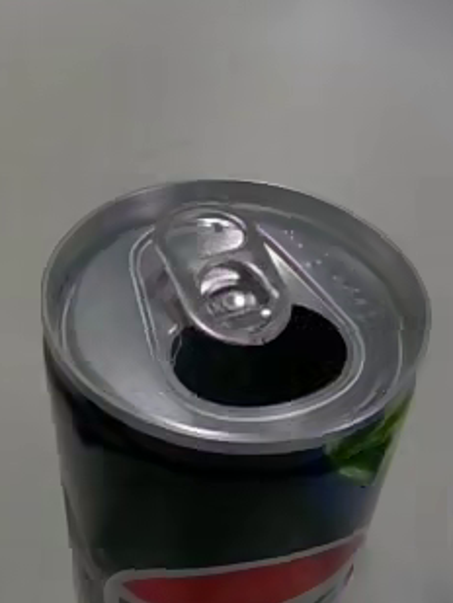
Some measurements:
> Which one is closer up, the spot at (217, 123) or the spot at (366, 285)? Answer in a sentence.
Of the spot at (217, 123) and the spot at (366, 285), the shallower in depth is the spot at (366, 285).
> Ranking the spot at (286, 274) and the can near (231, 457) by distance from the camera, which comes out farther? Answer in a sentence. (Use 'unknown' if it's out of view.)
Comparing how far the spot at (286, 274) and the can near (231, 457) are from the camera, the farther is the spot at (286, 274).
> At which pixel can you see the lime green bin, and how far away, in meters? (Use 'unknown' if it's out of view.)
unknown
